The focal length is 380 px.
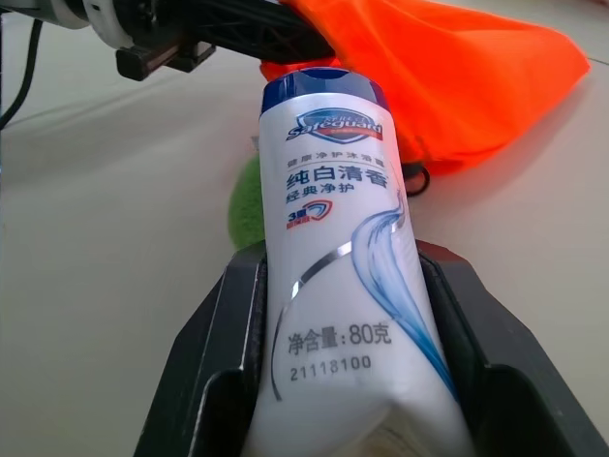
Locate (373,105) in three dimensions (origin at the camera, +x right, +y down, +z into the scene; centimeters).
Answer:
(1.7, -3.0, 9.4)

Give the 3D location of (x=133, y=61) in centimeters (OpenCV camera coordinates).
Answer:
(-7.2, -7.0, 15.7)

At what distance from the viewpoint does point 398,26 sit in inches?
7.00

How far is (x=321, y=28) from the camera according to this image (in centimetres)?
16.4

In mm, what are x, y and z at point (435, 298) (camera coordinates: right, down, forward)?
(23, 12, 68)

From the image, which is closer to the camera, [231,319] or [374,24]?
[231,319]

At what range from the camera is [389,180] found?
3.08 inches

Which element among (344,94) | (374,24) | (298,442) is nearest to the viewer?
(298,442)

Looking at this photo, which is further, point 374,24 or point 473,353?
point 374,24

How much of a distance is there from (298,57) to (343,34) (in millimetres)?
27

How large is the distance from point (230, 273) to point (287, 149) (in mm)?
30

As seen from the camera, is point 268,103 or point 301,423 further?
point 268,103

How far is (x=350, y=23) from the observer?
165mm

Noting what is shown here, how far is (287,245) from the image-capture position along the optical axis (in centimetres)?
7.0

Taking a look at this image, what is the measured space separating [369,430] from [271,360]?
18 mm

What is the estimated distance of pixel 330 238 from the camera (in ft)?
0.217

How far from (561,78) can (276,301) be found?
9.69 inches

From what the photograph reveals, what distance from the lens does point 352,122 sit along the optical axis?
0.085 m

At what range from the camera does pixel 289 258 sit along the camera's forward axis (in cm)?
6.8

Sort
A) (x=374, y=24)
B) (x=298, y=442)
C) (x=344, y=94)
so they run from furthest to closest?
(x=374, y=24) > (x=344, y=94) > (x=298, y=442)

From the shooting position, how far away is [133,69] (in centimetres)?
15.9

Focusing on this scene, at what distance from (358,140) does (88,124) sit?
0.249 metres

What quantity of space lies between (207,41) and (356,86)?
0.122 metres
